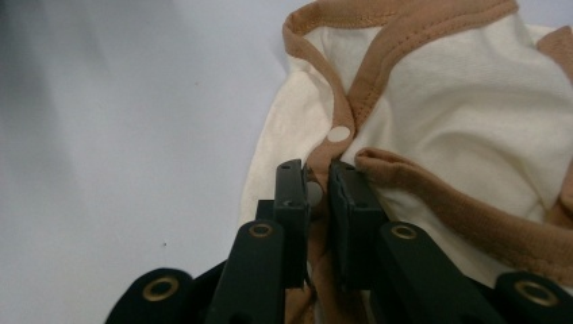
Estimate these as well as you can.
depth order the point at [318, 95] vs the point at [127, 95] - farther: the point at [127, 95]
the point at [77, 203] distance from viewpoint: 0.121 m
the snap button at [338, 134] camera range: 0.095 m
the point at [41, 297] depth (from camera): 0.108 m
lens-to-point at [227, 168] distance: 0.121 m
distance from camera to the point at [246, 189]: 0.113 m
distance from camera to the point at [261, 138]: 0.114 m
